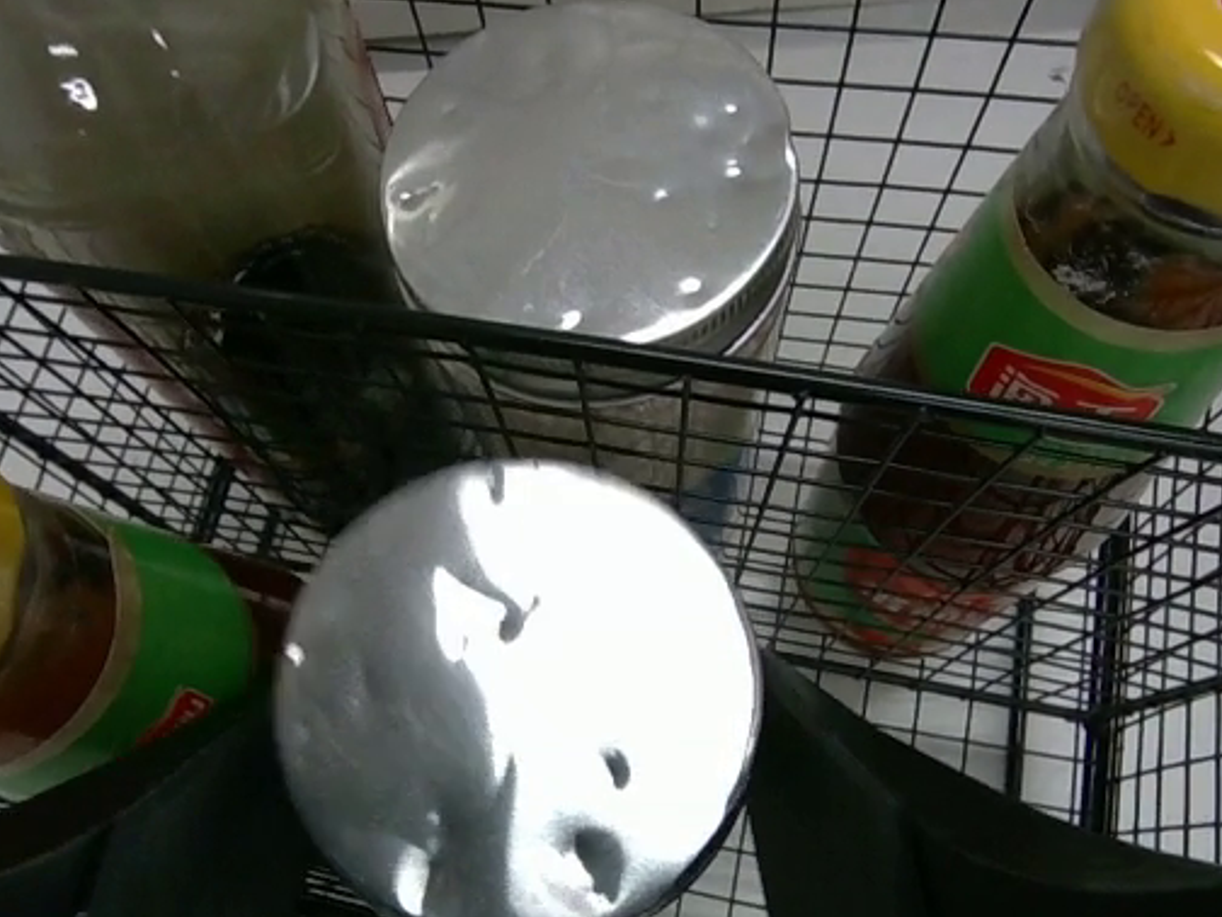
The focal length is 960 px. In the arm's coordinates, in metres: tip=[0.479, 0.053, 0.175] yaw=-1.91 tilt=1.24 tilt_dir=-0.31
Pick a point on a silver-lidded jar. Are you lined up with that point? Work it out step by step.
Silver-lidded jar: pixel (522, 675)
Going straight down, the gripper lands at: (533, 674)
Gap right in the image ≈ 0.004 m
Gap up in the image ≈ -0.009 m
Image right, in the arm's axes = (cos(yaw), sin(yaw)) = (cos(-1.91), sin(-1.91)) = (-0.333, -0.943)
Image up, in the arm's axes = (-sin(yaw), cos(yaw)) = (0.943, -0.333)
Move = gap right × image right + gap up × image up = 0.004 × (-0.333, -0.943) + (-0.009) × (0.943, -0.333) = (-0.010, -0.001) m
Goal = tip + move = (0.479, 0.053) + (-0.010, -0.001) = (0.469, 0.052) m
Distance to move = √((-0.010)² + (-0.001)²) = 0.010 m
Lined up (within 0.02 m)? 0.010 < 0.02, so yes
